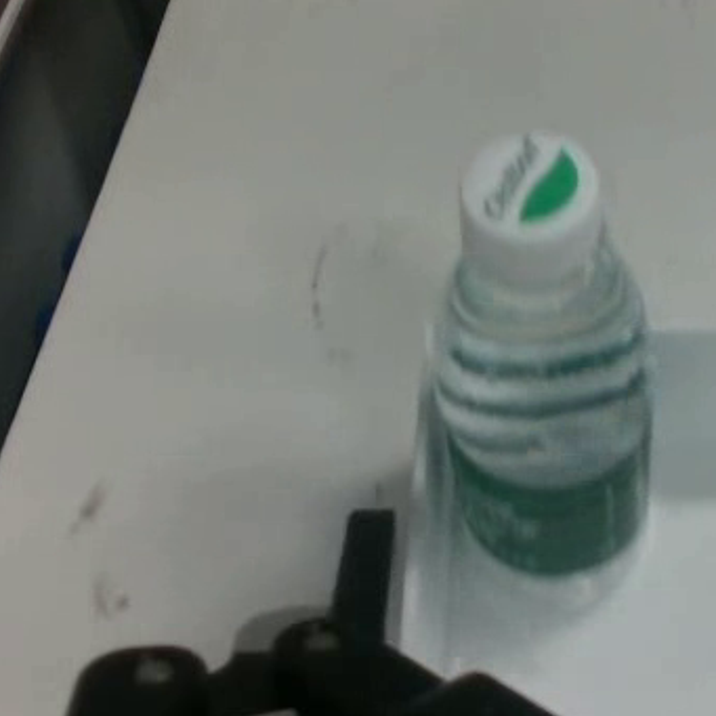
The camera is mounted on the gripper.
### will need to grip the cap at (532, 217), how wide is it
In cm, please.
around 3.1 cm

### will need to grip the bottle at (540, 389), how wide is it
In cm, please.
around 5.5 cm

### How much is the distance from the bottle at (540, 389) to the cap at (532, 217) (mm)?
around 58 mm

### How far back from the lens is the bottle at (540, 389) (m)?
around 0.321 m

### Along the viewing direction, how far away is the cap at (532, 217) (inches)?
around 11.0 in

